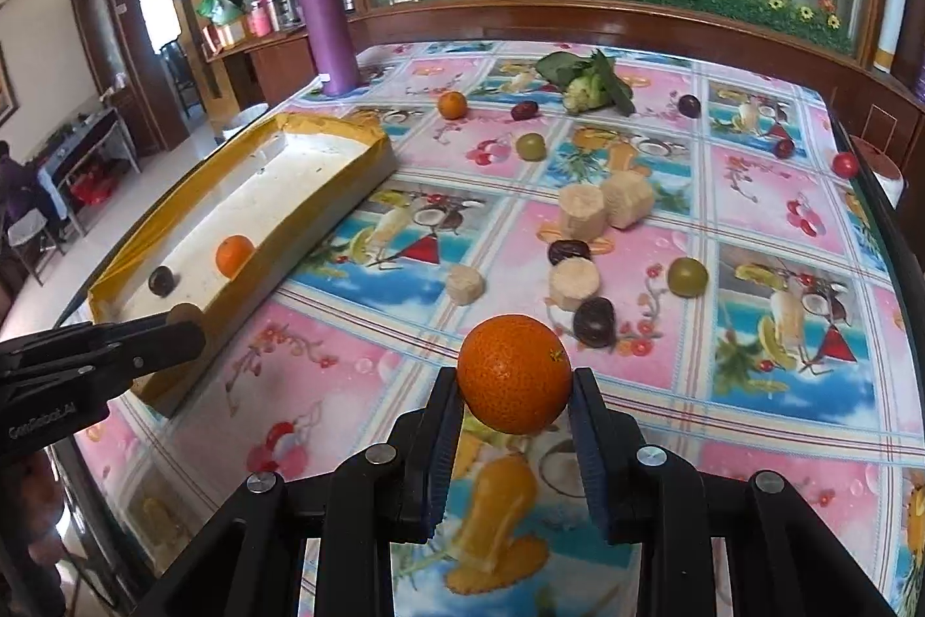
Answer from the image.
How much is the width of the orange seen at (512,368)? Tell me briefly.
Something like 3.2 cm.
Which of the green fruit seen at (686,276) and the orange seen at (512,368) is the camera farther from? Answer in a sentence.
It's the green fruit.
